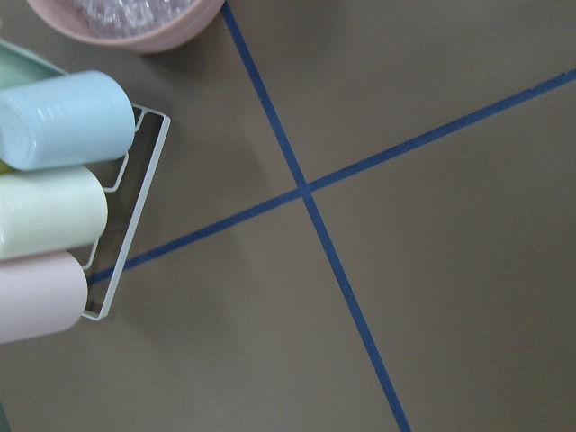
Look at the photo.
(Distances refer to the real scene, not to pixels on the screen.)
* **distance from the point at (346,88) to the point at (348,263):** 17 centimetres
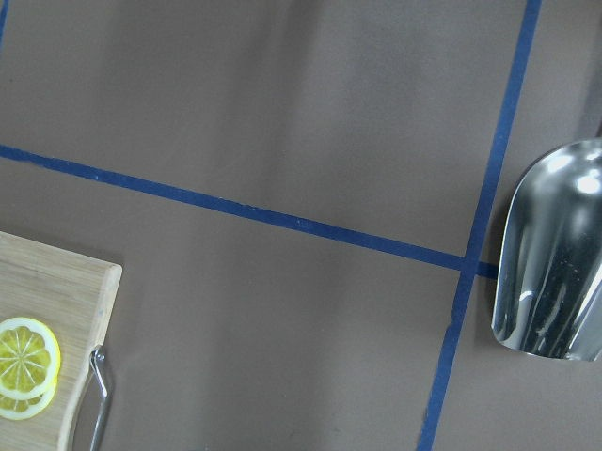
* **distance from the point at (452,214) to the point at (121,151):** 25 centimetres
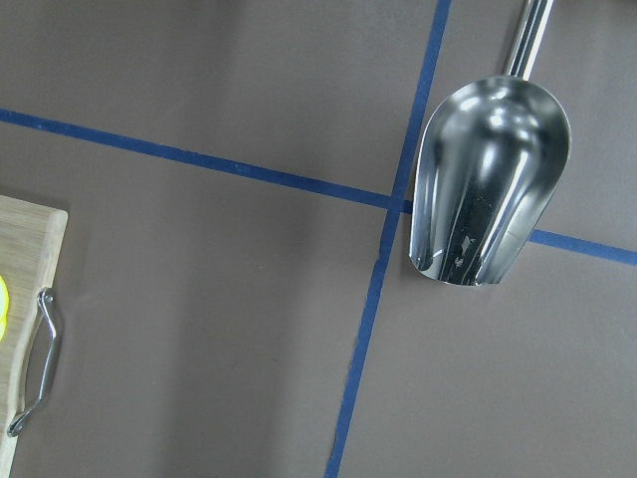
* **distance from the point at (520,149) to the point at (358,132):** 11 centimetres
